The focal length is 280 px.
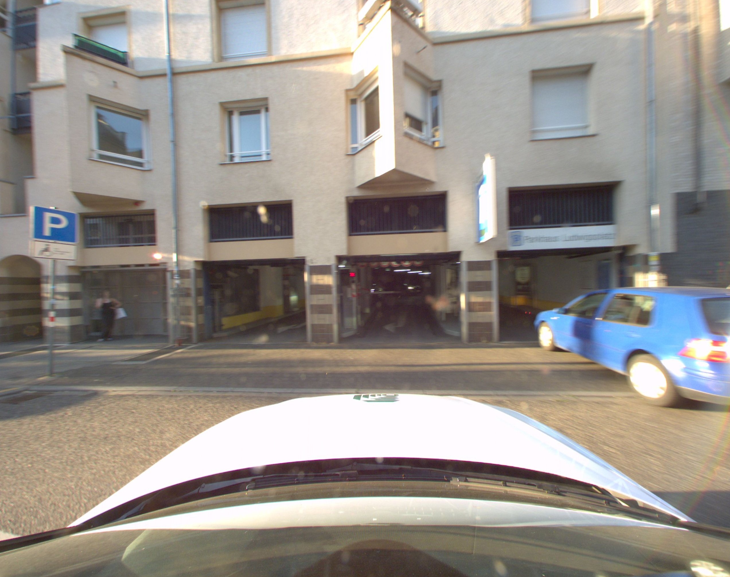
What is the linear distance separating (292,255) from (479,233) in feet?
16.0

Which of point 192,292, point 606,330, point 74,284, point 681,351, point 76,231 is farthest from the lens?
point 74,284

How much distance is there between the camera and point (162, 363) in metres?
6.13

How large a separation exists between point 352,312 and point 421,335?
230cm

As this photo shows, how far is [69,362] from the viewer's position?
6.42 m

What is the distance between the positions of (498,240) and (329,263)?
4282mm

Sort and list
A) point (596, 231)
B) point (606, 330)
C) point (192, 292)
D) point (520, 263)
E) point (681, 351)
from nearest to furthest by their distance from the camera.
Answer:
point (681, 351)
point (606, 330)
point (596, 231)
point (192, 292)
point (520, 263)

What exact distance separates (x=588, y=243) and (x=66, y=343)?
14.5m

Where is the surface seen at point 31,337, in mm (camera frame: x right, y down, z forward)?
(-11170, 1641, 9630)

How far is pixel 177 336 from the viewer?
7.73 meters

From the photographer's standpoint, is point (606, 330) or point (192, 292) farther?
point (192, 292)

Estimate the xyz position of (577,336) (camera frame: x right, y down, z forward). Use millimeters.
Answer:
(3715, 830, 4742)

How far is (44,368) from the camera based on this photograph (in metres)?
6.08

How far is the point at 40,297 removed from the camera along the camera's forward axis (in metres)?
9.96

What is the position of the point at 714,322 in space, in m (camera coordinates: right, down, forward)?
(3.90, 0.37, 3.00)

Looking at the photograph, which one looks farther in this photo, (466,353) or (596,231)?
(596,231)

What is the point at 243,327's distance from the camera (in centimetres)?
982

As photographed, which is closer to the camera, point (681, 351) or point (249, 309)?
point (681, 351)

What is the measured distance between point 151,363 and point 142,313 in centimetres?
478

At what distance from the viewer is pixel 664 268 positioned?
6.25 metres

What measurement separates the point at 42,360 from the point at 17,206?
595 centimetres

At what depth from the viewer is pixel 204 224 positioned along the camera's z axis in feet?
25.8

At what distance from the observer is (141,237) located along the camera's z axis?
955 centimetres
